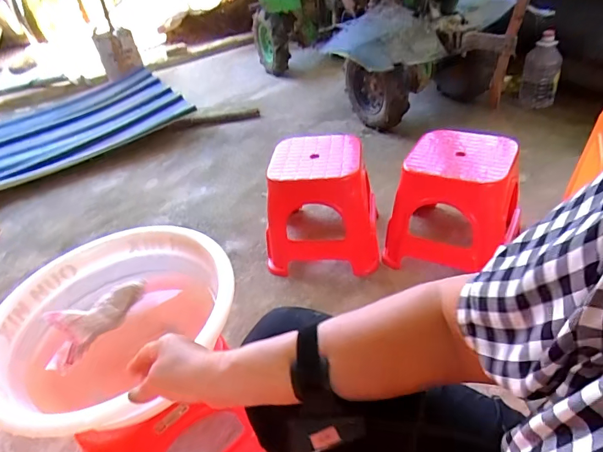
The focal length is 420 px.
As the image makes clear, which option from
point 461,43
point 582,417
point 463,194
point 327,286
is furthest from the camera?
point 461,43

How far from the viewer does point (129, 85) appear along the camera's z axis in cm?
238.9

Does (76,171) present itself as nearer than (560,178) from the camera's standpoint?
No

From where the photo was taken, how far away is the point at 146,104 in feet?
7.128

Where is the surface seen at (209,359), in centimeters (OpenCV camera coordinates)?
(-9.0, 13.1, 41.4)

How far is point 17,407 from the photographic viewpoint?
54.5 cm

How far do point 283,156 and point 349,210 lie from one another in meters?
0.248

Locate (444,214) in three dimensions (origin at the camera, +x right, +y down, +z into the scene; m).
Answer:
(0.477, -0.038, 1.408)

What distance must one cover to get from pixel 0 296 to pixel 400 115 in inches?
66.05

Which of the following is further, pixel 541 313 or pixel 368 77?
pixel 368 77

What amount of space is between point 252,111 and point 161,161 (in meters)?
0.562

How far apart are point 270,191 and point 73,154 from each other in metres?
1.235

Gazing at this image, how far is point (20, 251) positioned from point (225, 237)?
2.275 ft

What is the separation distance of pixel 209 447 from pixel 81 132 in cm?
188.1

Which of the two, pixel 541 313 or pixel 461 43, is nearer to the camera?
pixel 541 313

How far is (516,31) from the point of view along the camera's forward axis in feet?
5.645

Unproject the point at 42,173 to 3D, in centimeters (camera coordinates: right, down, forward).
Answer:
(-114.4, -23.2, 185.9)

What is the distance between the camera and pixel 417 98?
6.416 ft

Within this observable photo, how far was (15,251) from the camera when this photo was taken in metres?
1.440

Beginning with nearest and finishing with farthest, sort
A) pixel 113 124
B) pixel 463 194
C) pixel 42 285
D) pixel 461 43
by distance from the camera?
pixel 42 285
pixel 463 194
pixel 461 43
pixel 113 124

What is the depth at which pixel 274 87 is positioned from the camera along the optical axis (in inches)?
99.62

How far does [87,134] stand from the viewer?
2.158 meters

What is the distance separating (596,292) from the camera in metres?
0.214
